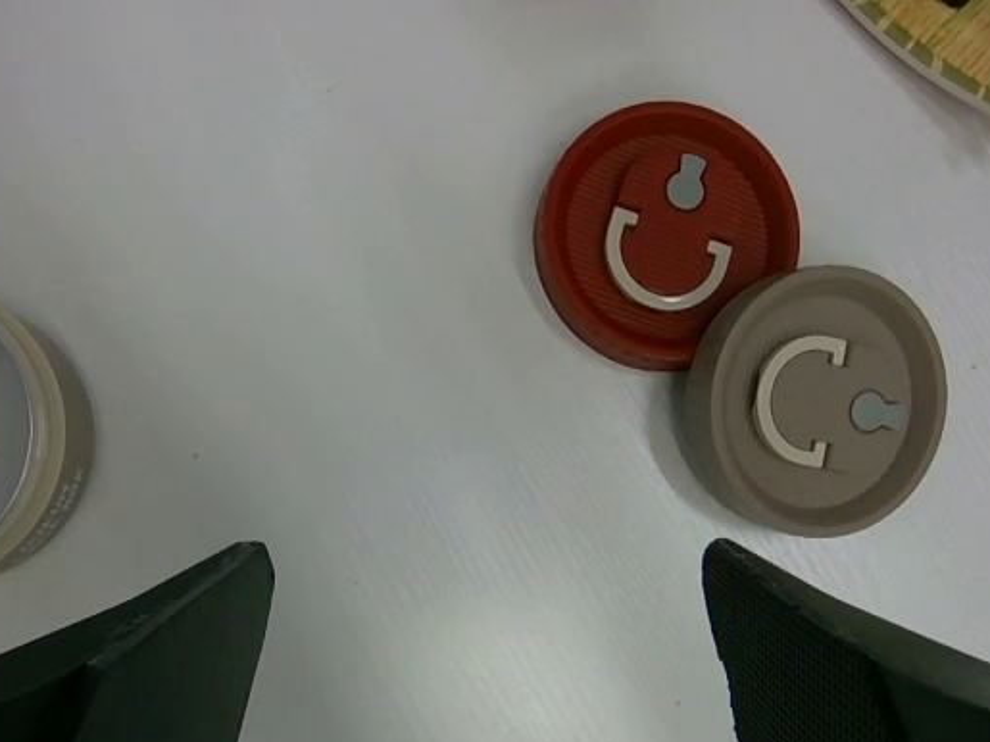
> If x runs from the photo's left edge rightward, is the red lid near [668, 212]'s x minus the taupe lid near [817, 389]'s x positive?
No.
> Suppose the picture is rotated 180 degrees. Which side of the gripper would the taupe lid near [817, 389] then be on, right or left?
Left.
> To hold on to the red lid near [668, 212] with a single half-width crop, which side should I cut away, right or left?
Left.
